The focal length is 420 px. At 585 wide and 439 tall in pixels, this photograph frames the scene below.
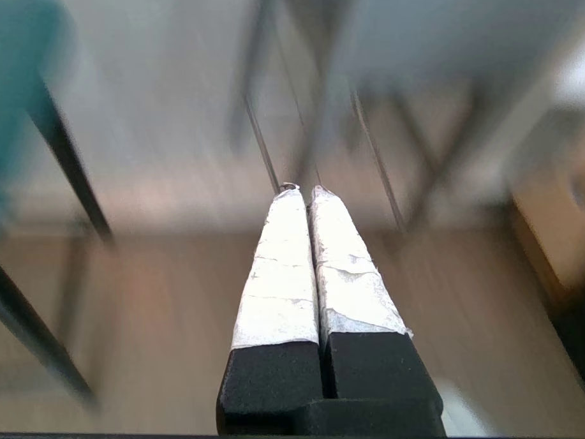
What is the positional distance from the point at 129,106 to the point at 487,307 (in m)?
1.204

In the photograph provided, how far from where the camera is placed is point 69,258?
939 mm

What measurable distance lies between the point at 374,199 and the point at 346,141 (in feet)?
0.789

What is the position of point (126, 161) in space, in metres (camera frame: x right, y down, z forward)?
(-0.469, -0.164, 1.143)

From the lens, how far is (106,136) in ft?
3.853

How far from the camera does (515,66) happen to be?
0.681 meters

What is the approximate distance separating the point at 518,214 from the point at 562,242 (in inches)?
10.87

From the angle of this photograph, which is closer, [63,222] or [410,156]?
[63,222]

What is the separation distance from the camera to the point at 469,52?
631 mm

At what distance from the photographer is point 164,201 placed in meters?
1.095

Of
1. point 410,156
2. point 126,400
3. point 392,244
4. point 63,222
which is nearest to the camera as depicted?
point 126,400

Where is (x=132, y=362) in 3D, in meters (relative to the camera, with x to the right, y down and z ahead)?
(-0.338, 0.301, 0.848)

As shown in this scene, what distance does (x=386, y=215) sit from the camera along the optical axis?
1261 millimetres

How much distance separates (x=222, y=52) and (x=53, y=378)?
1.224m

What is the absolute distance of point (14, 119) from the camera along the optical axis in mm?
365

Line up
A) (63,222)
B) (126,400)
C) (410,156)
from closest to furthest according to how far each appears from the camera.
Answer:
(126,400) < (63,222) < (410,156)

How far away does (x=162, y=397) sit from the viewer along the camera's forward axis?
0.824 metres

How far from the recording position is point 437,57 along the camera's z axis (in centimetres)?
62.5

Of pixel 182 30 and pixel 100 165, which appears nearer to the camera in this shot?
pixel 100 165

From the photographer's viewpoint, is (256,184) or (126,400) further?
(256,184)

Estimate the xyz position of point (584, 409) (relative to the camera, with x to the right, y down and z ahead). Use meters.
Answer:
(0.722, 0.471, 1.049)

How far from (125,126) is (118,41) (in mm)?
437

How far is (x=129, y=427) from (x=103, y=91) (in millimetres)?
993
